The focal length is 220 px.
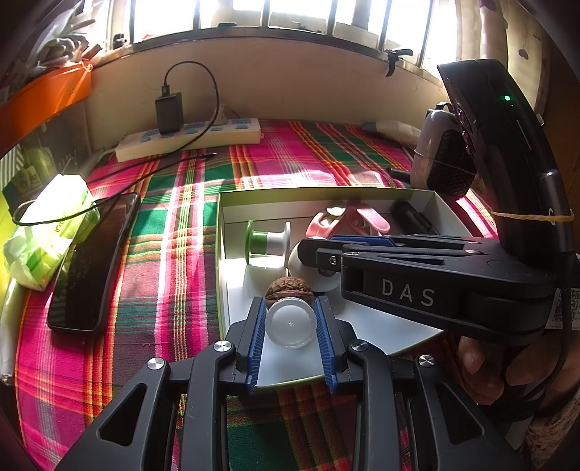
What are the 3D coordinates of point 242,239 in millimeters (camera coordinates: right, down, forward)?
(-39, -6, 185)

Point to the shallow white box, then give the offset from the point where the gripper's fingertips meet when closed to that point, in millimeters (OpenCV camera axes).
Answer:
[326,198], offset (34, -79, 69)

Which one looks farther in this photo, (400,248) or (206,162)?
(206,162)

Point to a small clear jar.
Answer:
[290, 322]

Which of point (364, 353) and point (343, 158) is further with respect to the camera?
point (343, 158)

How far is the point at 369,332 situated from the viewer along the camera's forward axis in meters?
0.141

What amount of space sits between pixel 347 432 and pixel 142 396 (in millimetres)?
112

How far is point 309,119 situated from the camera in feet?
1.486

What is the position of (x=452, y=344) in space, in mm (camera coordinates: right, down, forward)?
(134, 81, 134)

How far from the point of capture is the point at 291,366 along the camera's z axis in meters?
0.121

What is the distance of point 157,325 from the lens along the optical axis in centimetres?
12.7

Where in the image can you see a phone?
(91, 261)

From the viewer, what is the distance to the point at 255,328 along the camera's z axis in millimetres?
93

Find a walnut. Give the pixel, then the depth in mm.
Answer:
(288, 286), 132 mm

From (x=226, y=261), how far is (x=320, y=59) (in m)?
0.458

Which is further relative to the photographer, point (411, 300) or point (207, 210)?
point (207, 210)

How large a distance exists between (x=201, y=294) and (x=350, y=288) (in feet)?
0.362

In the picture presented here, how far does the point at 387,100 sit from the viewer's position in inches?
17.22

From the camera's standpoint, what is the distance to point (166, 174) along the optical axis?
0.830ft

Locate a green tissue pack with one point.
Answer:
(51, 232)

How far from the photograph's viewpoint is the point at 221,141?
0.309m
